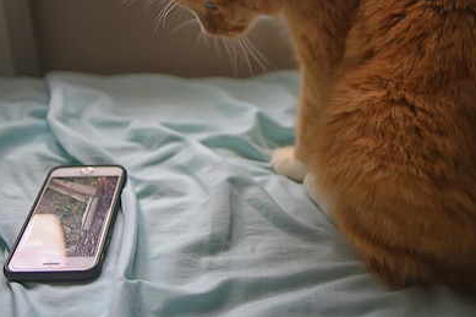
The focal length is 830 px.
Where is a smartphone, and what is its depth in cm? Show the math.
Pixel: (67, 225)
Edge pixels: (28, 280), (111, 165)
Apparent size = sqrt((111 - 28)**2 + (280 - 165)**2) = 142 px
Physical size ~ 11.5 cm
Distance = focal length * physical size / apparent size = 830 * 11.5 / 142 = 67.2 cm
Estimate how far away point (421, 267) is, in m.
0.615
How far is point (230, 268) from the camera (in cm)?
64.1
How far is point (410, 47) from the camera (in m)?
0.615
